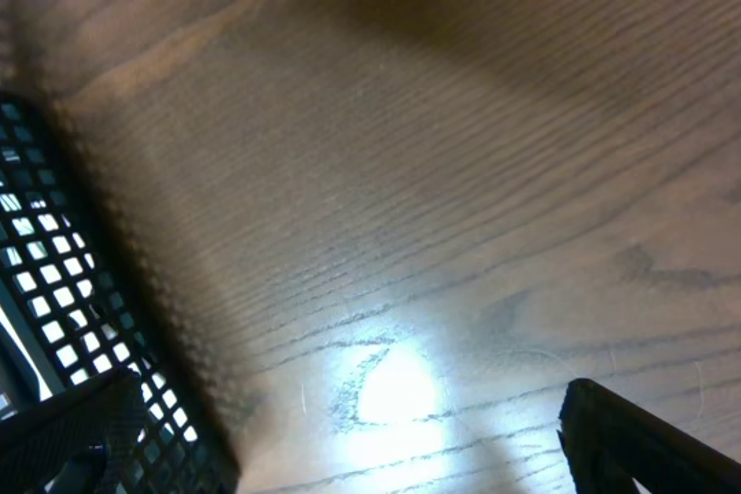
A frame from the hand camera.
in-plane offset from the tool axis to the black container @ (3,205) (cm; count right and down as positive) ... [-15, -1]
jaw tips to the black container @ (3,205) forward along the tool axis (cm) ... 11
